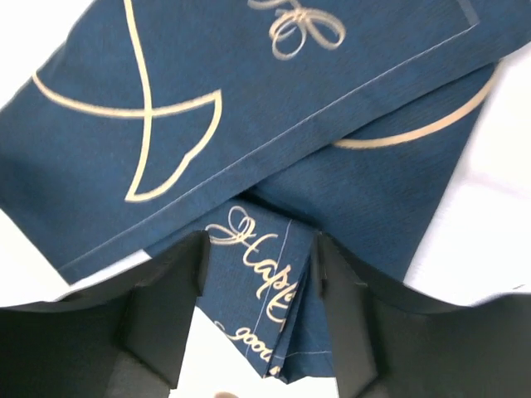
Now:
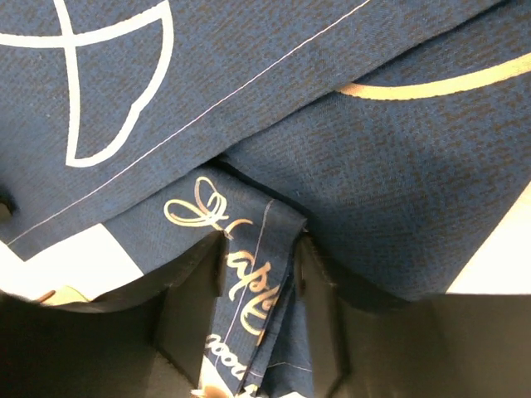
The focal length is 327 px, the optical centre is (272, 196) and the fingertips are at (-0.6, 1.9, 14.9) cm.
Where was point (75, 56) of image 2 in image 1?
[151, 123]
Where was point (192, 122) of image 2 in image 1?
[230, 165]
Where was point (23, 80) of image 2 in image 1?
[111, 137]
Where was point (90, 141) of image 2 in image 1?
[149, 181]
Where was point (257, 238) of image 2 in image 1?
[280, 248]
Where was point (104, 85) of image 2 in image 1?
[167, 142]
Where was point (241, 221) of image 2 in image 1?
[267, 236]
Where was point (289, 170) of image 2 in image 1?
[302, 195]
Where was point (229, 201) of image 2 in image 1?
[258, 222]
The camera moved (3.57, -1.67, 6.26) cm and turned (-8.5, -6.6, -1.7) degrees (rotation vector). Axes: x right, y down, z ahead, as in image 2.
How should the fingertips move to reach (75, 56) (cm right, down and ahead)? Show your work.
In image 1: (151, 123)
Lens distortion: small
Without the rotation = (151, 123) rotated by (8.5, 6.6, 1.7) degrees = (191, 70)
Parallax in x = 191 - 75 = 116 px
Pixels from centre = 191 - 272 = -81 px
Depth = (focal length * move right - pixels from centre * move ahead) / parallax = (327 * 3.57 - (-81) * 6.26) / 116 = (1167.39 - (-507.06)) / 116 = 1674.45 / 116 = 14.4 cm
Right of the camera ≈ -8.8 cm
Down from the camera ≈ -6.3 cm
Offset = (right, down, depth) - fingertips = (-8.8, -6.3, 14.4) - (-0.6, 1.9, 14.9) = (-8.2, -8.2, -0.5) cm
Between the fingers? no
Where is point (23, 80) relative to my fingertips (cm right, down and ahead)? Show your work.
In image 1: (111, 137)
Lens distortion: small
Without the rotation = (111, 137) rotated by (8.5, 6.6, 1.7) degrees = (153, 85)
Parallax in x = 153 - 23 = 130 px
Pixels from centre = 153 - 272 = -119 px
Depth = (focal length * move right - pixels from centre * move ahead) / parallax = (327 * 3.57 - (-119) * 6.26) / 130 = (1167.39 - (-744.94)) / 130 = 1912.33 / 130 = 14.7 cm
Right of the camera ≈ -11.4 cm
Down from the camera ≈ -5.4 cm
Offset = (right, down, depth) - fingertips = (-11.4, -5.4, 14.7) - (-0.6, 1.9, 14.9) = (-10.8, -7.3, -0.2) cm
Between the fingers? no
